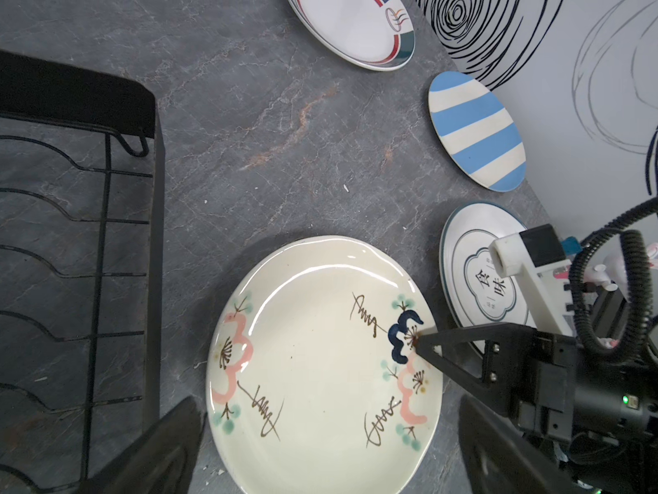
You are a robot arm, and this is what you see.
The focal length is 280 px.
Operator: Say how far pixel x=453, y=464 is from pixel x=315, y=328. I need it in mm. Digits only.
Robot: 181
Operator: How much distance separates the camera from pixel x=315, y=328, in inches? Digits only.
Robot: 9.3
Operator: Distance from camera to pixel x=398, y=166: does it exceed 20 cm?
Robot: yes
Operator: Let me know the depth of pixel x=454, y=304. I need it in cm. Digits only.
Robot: 29.2
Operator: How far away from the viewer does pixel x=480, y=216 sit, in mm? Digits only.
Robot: 359
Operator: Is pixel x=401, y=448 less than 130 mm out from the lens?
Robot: no
